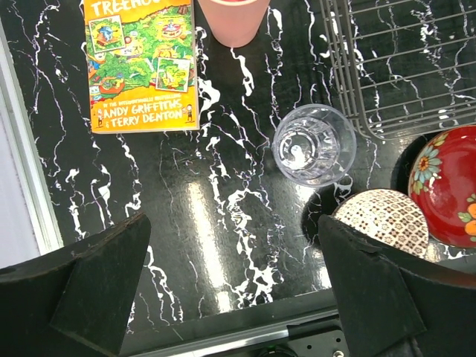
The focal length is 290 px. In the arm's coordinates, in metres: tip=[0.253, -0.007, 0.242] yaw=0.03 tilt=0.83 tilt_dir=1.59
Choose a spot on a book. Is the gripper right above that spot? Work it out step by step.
Book: pixel (139, 40)
Where the gripper would land: (236, 189)
Offset right in the picture ≈ -0.119 m
Offset up in the picture ≈ 0.180 m
Picture right, in the arm's axes = (cos(yaw), sin(yaw)) = (cos(0.03), sin(0.03)) = (1.000, 0.030)
Picture up, in the arm's axes = (-sin(yaw), cos(yaw)) = (-0.030, 1.000)
Move = offset right × picture right + offset up × picture up = -0.119 × (1.000, 0.030) + 0.180 × (-0.030, 1.000) = (-0.124, 0.176) m
Target = tip + move = (0.253, -0.007) + (-0.124, 0.176) = (0.129, 0.169) m
Length of the move = √((-0.124)² + 0.176²) = 0.215 m
Lined up (within 0.02 m)? 0.215 ≥ 0.02, so no
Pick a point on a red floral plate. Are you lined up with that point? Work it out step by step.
Red floral plate: pixel (442, 185)
Where the gripper would land: (236, 189)
Offset right in the picture ≈ 0.270 m
Offset up in the picture ≈ 0.008 m
Picture right, in the arm's axes = (cos(yaw), sin(yaw)) = (cos(0.03), sin(0.03)) = (1.000, 0.030)
Picture up, in the arm's axes = (-sin(yaw), cos(yaw)) = (-0.030, 1.000)
Move = offset right × picture right + offset up × picture up = 0.270 × (1.000, 0.030) + 0.008 × (-0.030, 1.000) = (0.270, 0.016) m
Target = tip + move = (0.253, -0.007) + (0.270, 0.016) = (0.523, 0.009) m
Length of the move = √(0.270² + 0.016²) = 0.270 m
Lined up (within 0.02 m)? 0.270 ≥ 0.02, so no
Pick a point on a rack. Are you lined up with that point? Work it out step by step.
Rack: pixel (402, 55)
Where the gripper would land: (236, 189)
Offset right in the picture ≈ 0.214 m
Offset up in the picture ≈ 0.177 m
Picture right, in the arm's axes = (cos(yaw), sin(yaw)) = (cos(0.03), sin(0.03)) = (1.000, 0.030)
Picture up, in the arm's axes = (-sin(yaw), cos(yaw)) = (-0.030, 1.000)
Move = offset right × picture right + offset up × picture up = 0.214 × (1.000, 0.030) + 0.177 × (-0.030, 1.000) = (0.209, 0.183) m
Target = tip + move = (0.253, -0.007) + (0.209, 0.183) = (0.462, 0.176) m
Length of the move = √(0.209² + 0.183²) = 0.278 m
Lined up (within 0.02 m)? 0.278 ≥ 0.02, so no
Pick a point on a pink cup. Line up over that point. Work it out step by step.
Pink cup: pixel (233, 21)
Where the gripper would land: (236, 189)
Offset right in the picture ≈ -0.004 m
Offset up in the picture ≈ 0.170 m
Picture right, in the arm's axes = (cos(yaw), sin(yaw)) = (cos(0.03), sin(0.03)) = (1.000, 0.030)
Picture up, in the arm's axes = (-sin(yaw), cos(yaw)) = (-0.030, 1.000)
Move = offset right × picture right + offset up × picture up = -0.004 × (1.000, 0.030) + 0.170 × (-0.030, 1.000) = (-0.009, 0.170) m
Target = tip + move = (0.253, -0.007) + (-0.009, 0.170) = (0.244, 0.163) m
Length of the move = √((-0.009)² + 0.170²) = 0.170 m
Already lined up (within 0.02 m)? 0.170 ≥ 0.02, so no
